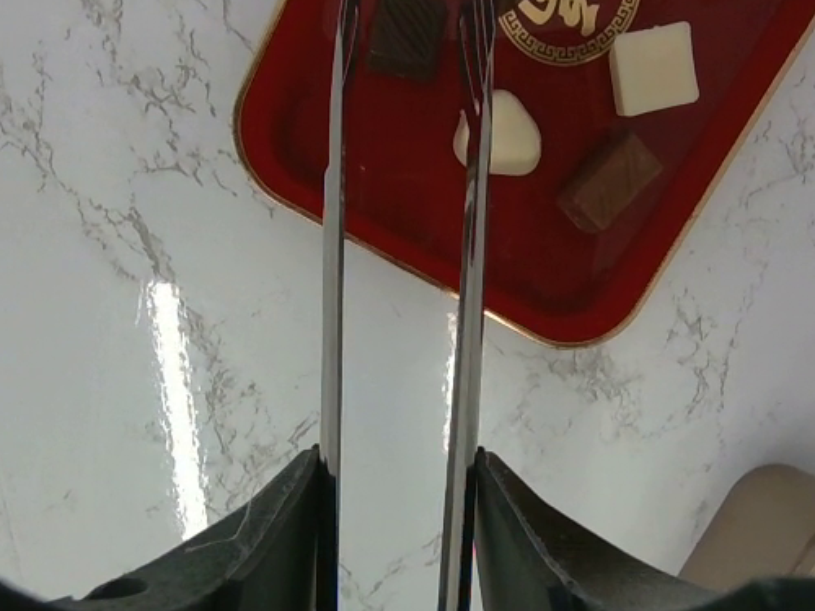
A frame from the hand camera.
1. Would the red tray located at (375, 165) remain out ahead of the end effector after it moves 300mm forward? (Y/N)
N
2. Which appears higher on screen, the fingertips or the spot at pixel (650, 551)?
In the camera image, the fingertips appear higher than the spot at pixel (650, 551).
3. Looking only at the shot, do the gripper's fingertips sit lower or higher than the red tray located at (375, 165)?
In the shot, the gripper's fingertips appear lower than the red tray located at (375, 165).
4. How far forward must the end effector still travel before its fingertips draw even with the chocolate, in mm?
I'd say 147mm.
